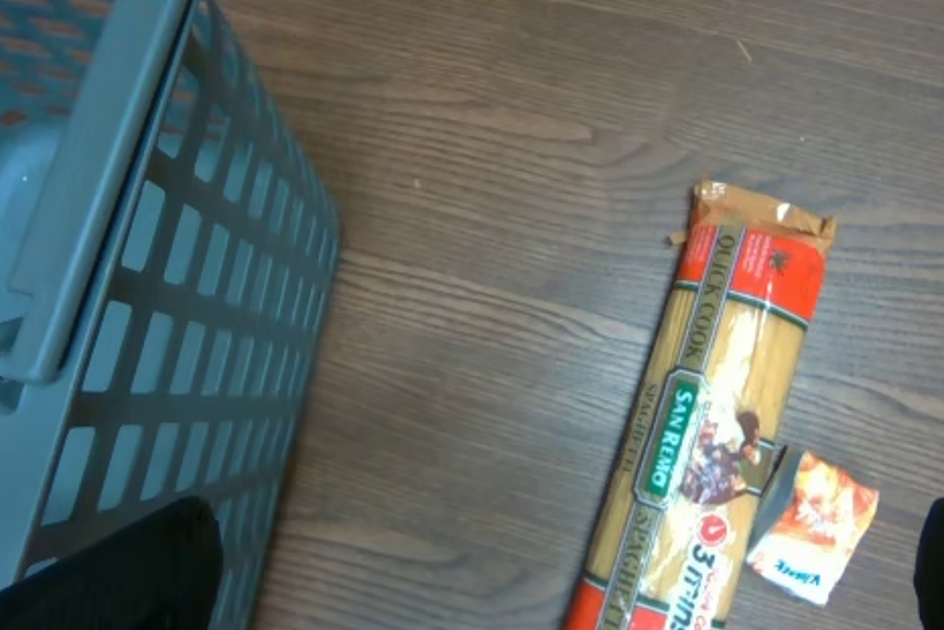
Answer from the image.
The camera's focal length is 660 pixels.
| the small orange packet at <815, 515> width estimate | 6 cm |
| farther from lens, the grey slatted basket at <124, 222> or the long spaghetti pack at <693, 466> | the long spaghetti pack |
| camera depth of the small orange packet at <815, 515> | 37 cm |
